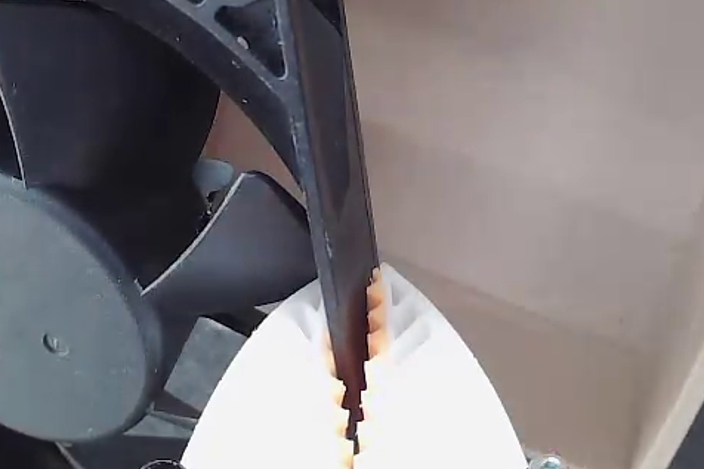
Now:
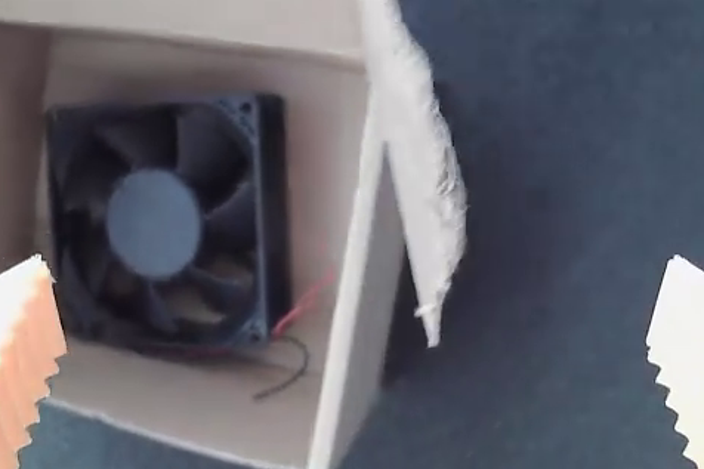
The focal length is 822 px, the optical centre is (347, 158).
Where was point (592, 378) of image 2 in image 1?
out of view
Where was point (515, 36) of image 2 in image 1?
out of view
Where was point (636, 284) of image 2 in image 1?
out of view
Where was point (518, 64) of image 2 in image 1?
out of view
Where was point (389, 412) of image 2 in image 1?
hidden
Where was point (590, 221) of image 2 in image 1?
out of view
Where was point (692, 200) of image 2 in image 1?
out of view
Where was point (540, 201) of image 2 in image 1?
out of view
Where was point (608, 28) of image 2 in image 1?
out of view
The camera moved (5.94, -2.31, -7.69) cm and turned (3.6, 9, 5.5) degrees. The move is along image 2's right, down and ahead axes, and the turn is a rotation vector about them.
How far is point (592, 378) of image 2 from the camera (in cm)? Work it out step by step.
Match in image 1: out of view, so can't triangulate
Depth ≈ 30.2 cm
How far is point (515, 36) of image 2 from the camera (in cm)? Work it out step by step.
Match in image 1: out of view, so can't triangulate
Depth ≈ 30.2 cm
